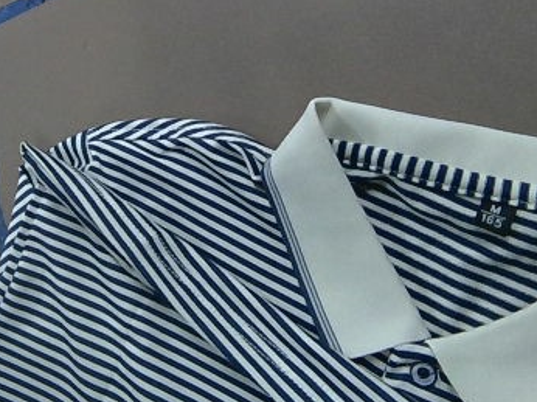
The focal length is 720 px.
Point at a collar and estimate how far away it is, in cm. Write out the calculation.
Pixel: (528, 370)
Edges: (452, 384), (500, 131)
Apparent size = sqrt((500 - 452)**2 + (384 - 131)**2) = 258 px
Real size ~ 11.0 cm
Distance = focal length * real size / apparent size = 720 * 11.0 / 258 = 30.7 cm
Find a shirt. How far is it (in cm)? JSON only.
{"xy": [394, 308], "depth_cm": 31.7}
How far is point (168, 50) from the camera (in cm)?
39.0
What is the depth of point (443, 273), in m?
0.315
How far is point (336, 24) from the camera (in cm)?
35.4
